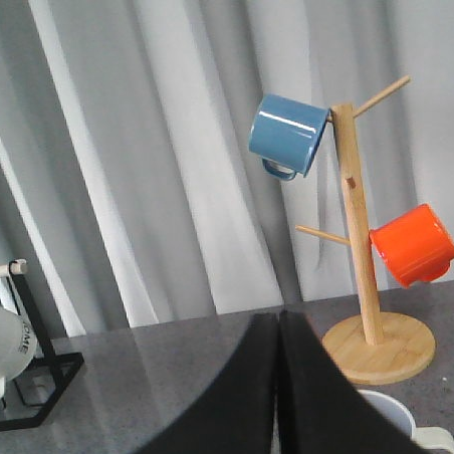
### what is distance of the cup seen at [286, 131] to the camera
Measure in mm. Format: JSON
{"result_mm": 480}

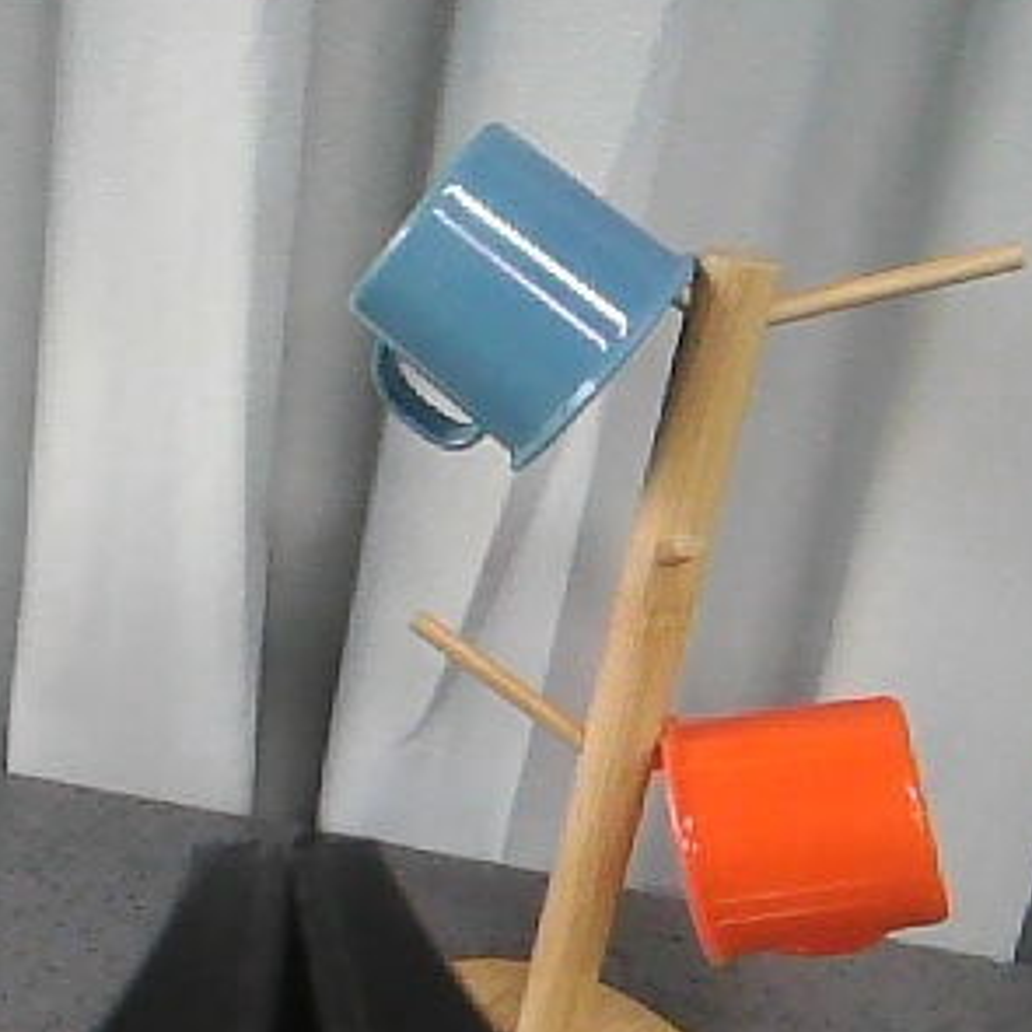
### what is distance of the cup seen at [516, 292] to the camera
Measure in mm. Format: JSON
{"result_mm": 442}

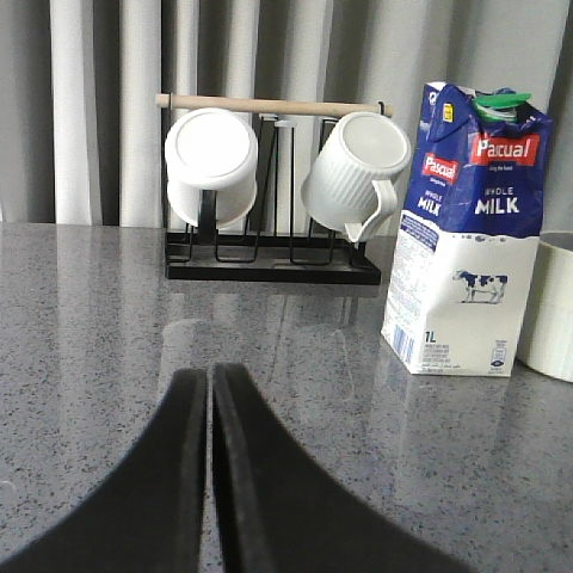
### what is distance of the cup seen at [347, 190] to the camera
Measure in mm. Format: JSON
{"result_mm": 557}

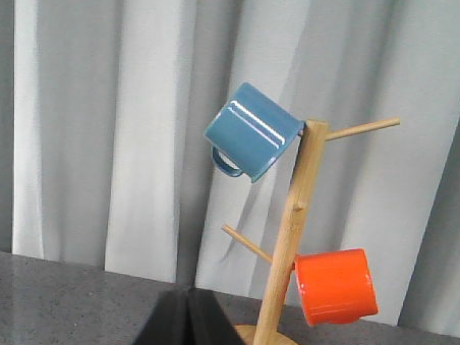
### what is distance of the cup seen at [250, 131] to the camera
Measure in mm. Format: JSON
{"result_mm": 443}

